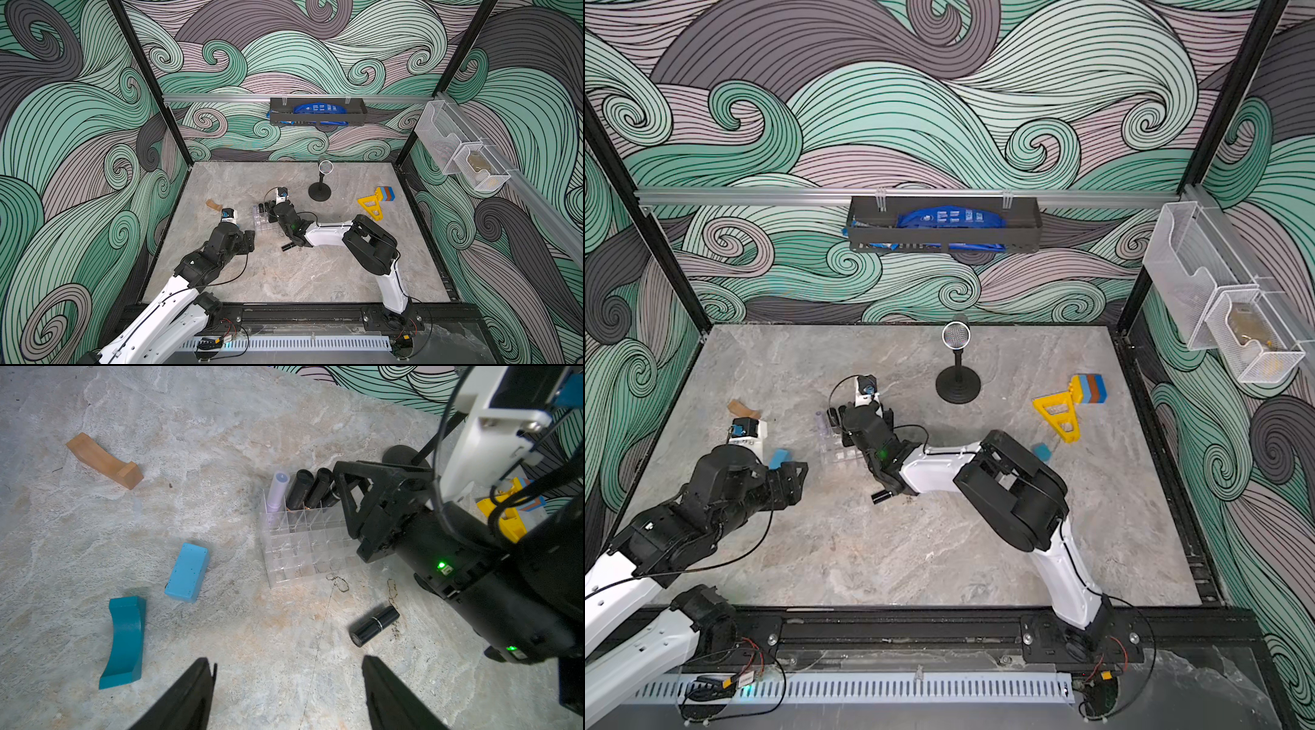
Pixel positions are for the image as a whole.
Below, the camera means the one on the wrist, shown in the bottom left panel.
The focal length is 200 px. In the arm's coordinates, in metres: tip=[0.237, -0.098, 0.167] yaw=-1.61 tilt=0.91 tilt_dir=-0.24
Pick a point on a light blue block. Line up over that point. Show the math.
Light blue block: pixel (187, 572)
Spot straight below the gripper: (252, 655)
Offset right in the picture ~ -0.079 m
Offset up in the picture ~ 0.079 m
Picture right, in the arm's axes = (cos(yaw), sin(yaw)) = (cos(-1.61), sin(-1.61)) = (-0.039, -0.999)
Picture up, in the arm's axes = (-sin(yaw), cos(yaw)) = (0.999, -0.039)
Move = offset right * picture right + offset up * picture up = -0.079 * (-0.039, -0.999) + 0.079 * (0.999, -0.039) = (0.082, 0.076) m
New position = tip + move = (0.237, -0.098) + (0.082, 0.076) = (0.319, -0.022) m
Length of the move = sqrt(0.082**2 + 0.076**2) = 0.112 m
Lined up before the move (within 0.02 m)? 0.112 >= 0.02, so no
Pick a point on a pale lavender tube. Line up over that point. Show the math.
Pale lavender tube: pixel (277, 492)
Spot straight below the gripper: (252, 655)
Offset right in the picture ~ 0.011 m
Offset up in the picture ~ 0.171 m
Picture right, in the arm's axes = (cos(yaw), sin(yaw)) = (cos(-1.61), sin(-1.61)) = (-0.039, -0.999)
Picture up, in the arm's axes = (-sin(yaw), cos(yaw)) = (0.999, -0.039)
Move = offset right * picture right + offset up * picture up = 0.011 * (-0.039, -0.999) + 0.171 * (0.999, -0.039) = (0.170, -0.018) m
New position = tip + move = (0.237, -0.098) + (0.170, -0.018) = (0.407, -0.116) m
Length of the move = sqrt(0.170**2 + (-0.018)**2) = 0.171 m
Lined up before the move (within 0.02 m)? 0.171 >= 0.02, so no
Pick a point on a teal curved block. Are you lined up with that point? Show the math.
Teal curved block: pixel (124, 643)
Spot straight below the gripper: (252, 655)
Offset right in the picture ~ -0.129 m
Offset up in the picture ~ 0.013 m
Picture right, in the arm's axes = (cos(yaw), sin(yaw)) = (cos(-1.61), sin(-1.61)) = (-0.039, -0.999)
Picture up, in the arm's axes = (-sin(yaw), cos(yaw)) = (0.999, -0.039)
Move = offset right * picture right + offset up * picture up = -0.129 * (-0.039, -0.999) + 0.013 * (0.999, -0.039) = (0.018, 0.128) m
New position = tip + move = (0.237, -0.098) + (0.018, 0.128) = (0.255, 0.030) m
Length of the move = sqrt(0.018**2 + 0.128**2) = 0.129 m
Lined up (within 0.02 m)? 0.129 >= 0.02, so no
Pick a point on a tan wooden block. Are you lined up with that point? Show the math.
Tan wooden block: pixel (104, 461)
Spot straight below the gripper: (252, 655)
Offset right in the picture ~ -0.203 m
Offset up in the picture ~ 0.212 m
Picture right, in the arm's axes = (cos(yaw), sin(yaw)) = (cos(-1.61), sin(-1.61)) = (-0.039, -0.999)
Picture up, in the arm's axes = (-sin(yaw), cos(yaw)) = (0.999, -0.039)
Move = offset right * picture right + offset up * picture up = -0.203 * (-0.039, -0.999) + 0.212 * (0.999, -0.039) = (0.220, 0.195) m
New position = tip + move = (0.237, -0.098) + (0.220, 0.195) = (0.457, 0.097) m
Length of the move = sqrt(0.220**2 + 0.195**2) = 0.294 m
Lined up (within 0.02 m)? 0.294 >= 0.02, so no
